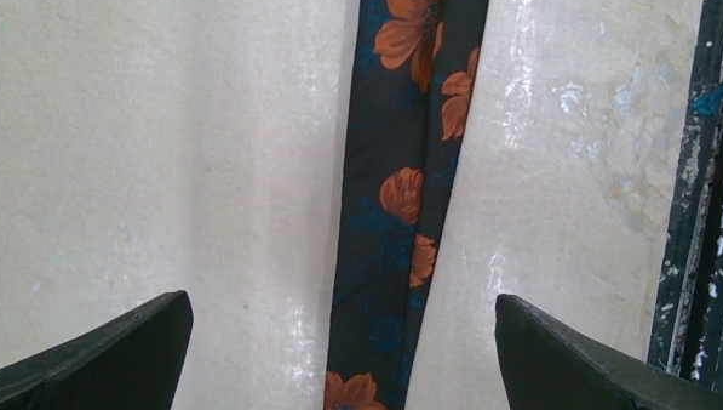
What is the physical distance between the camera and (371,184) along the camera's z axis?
0.22 metres

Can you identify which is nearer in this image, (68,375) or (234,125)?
(68,375)

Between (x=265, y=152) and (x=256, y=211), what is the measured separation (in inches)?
1.01

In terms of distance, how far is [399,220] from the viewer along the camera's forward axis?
0.725 ft

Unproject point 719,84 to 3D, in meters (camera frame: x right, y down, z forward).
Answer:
(0.156, -0.052, 0.225)

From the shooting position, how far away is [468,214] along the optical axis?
22.8 cm

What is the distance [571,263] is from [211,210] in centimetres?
16.0

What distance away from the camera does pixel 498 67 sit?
22.1cm

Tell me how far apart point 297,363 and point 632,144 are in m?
0.18

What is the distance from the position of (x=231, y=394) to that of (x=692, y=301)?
0.702 feet

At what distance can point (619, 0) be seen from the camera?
22.0 cm

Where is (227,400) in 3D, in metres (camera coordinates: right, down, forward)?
(-0.060, 0.088, 0.232)

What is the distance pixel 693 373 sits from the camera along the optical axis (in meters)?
0.24

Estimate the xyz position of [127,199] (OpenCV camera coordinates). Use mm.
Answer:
(-99, -2, 221)

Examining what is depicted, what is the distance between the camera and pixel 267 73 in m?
0.22

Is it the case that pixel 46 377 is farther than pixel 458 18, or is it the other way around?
pixel 458 18

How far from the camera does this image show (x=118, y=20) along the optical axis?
0.21m

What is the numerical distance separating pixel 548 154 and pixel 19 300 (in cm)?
23.7

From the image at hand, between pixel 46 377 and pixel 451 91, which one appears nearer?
pixel 46 377

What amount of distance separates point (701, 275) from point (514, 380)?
15.9 cm

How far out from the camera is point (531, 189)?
0.747 ft
